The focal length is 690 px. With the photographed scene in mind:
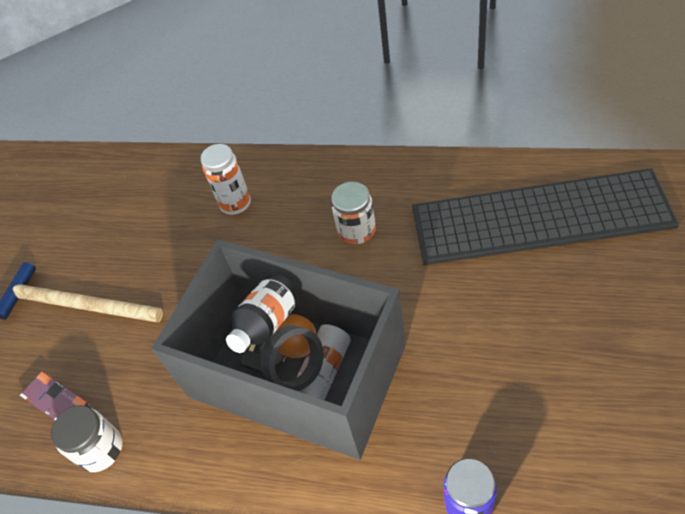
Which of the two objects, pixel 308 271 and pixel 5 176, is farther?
pixel 5 176

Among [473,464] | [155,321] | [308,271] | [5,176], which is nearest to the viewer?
[473,464]

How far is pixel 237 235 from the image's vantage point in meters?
1.292

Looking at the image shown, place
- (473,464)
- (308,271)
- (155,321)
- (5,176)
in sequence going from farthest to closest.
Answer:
(5,176), (155,321), (308,271), (473,464)

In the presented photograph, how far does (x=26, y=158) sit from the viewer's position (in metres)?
1.489

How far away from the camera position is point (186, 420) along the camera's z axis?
1.091 meters

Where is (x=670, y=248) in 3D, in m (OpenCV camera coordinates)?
(0.547, -0.015, 1.155)

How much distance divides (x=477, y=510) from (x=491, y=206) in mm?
548

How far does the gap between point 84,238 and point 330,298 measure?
56.2cm

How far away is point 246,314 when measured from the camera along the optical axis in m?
0.960

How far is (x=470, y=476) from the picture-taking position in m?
0.890

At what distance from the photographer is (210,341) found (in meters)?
1.112

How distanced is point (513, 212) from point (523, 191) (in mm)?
51

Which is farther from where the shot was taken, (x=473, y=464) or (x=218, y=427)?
(x=218, y=427)

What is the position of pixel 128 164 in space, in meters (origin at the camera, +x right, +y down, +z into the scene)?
(-0.445, -0.193, 1.438)

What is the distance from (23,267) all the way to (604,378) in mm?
1028

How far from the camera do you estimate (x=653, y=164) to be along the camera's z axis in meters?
1.258

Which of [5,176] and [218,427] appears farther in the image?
[5,176]

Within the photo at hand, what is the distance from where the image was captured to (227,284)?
3.670ft

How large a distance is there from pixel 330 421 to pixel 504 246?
46.0 cm

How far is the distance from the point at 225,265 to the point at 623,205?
0.688 metres

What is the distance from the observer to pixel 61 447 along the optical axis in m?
0.989

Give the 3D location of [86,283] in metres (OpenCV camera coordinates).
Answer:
(-0.472, 0.050, 1.272)
